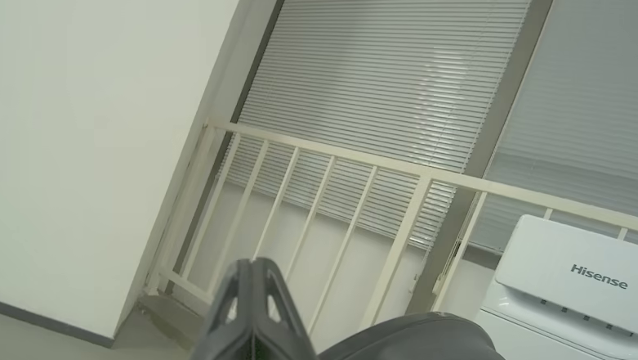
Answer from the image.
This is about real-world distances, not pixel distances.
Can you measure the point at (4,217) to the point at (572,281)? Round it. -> 131 cm
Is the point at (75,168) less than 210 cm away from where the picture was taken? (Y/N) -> Y
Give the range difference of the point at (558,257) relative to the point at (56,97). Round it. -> -57 cm
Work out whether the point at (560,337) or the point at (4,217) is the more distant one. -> the point at (4,217)
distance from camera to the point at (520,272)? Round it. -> 49 cm
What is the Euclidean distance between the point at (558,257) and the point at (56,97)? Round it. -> 121 cm
